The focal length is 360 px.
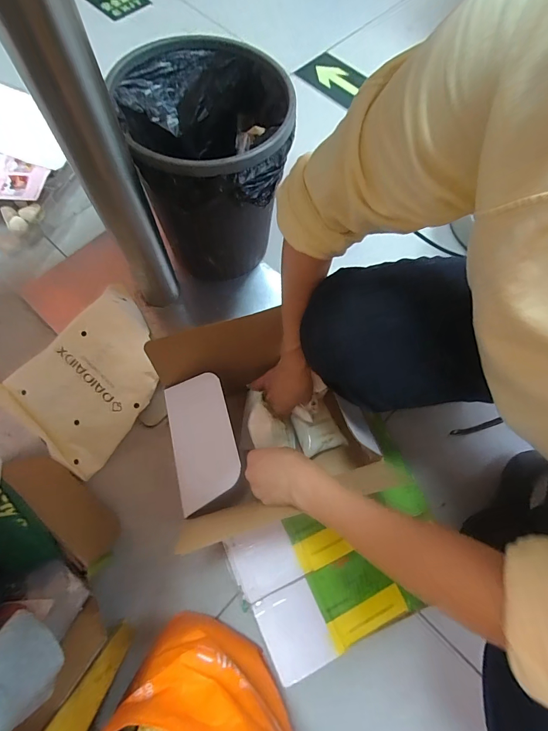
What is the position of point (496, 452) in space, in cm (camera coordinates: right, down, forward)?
(41.4, 16.2, 67.7)

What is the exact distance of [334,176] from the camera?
0.30m

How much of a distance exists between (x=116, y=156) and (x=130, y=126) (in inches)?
6.28

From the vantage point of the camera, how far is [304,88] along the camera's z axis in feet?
3.26

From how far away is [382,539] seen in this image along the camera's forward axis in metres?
0.31

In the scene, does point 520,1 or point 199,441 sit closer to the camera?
point 520,1

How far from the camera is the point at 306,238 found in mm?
385

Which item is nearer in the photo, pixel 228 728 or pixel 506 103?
pixel 506 103

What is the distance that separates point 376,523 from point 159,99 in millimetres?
675

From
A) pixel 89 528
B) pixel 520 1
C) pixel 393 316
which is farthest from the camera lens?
pixel 89 528

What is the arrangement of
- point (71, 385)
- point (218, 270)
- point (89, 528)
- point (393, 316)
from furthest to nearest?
1. point (218, 270)
2. point (71, 385)
3. point (89, 528)
4. point (393, 316)

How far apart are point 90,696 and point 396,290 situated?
0.57 meters

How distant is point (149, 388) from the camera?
64.2cm

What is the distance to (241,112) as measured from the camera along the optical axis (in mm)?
609

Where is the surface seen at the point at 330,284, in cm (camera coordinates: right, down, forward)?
(6.1, -8.8, 39.1)

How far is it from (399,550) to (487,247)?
0.24 meters

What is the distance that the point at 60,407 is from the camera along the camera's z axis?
0.64 metres

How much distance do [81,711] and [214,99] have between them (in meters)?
0.84

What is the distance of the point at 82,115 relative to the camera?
1.314 feet

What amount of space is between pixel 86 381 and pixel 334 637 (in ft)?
1.88

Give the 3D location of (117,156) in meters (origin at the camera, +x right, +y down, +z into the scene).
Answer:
(-0.200, -0.267, 0.459)

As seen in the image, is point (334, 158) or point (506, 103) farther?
point (334, 158)

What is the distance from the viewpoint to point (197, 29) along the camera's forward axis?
3.994 ft
